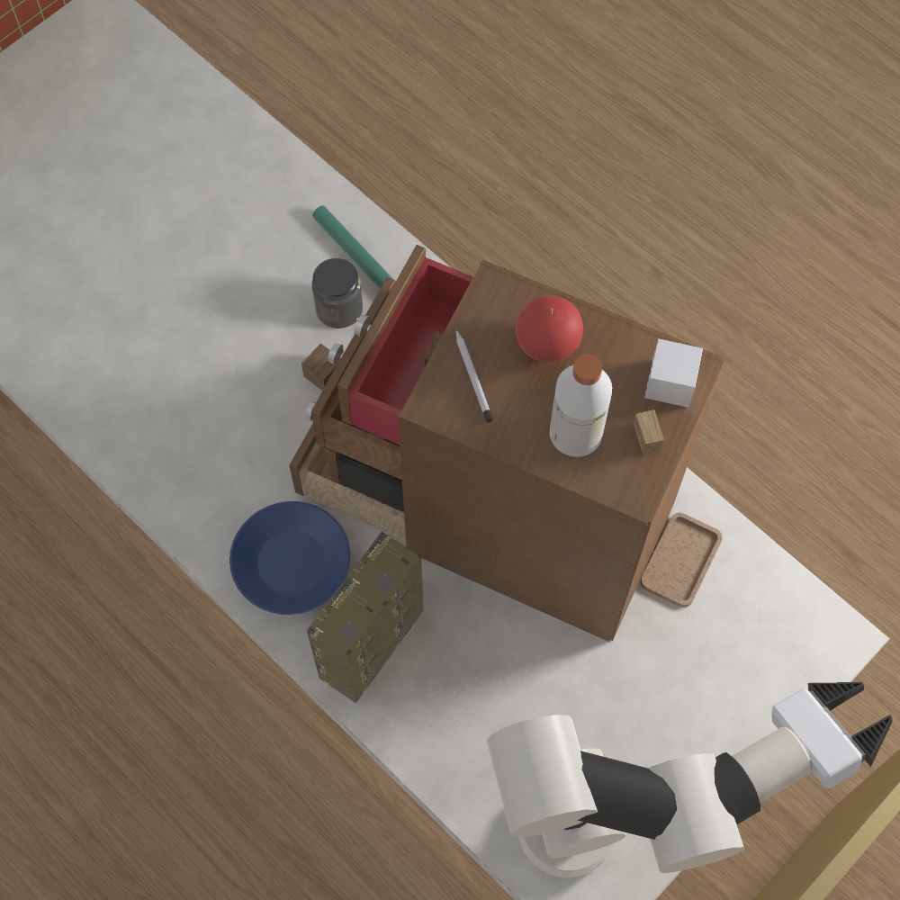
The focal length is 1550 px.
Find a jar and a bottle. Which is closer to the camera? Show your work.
Jar: at (337, 293), depth ≈ 221.3 cm
Bottle: at (580, 407), depth ≈ 163.1 cm
Comparison: 163.1 < 221.3
Closer to the camera: bottle
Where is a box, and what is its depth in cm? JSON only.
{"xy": [367, 616], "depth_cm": 189.5}
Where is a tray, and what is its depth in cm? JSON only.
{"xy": [681, 560], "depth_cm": 214.7}
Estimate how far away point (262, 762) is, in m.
2.788
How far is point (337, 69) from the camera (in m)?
3.420
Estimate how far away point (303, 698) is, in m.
2.837
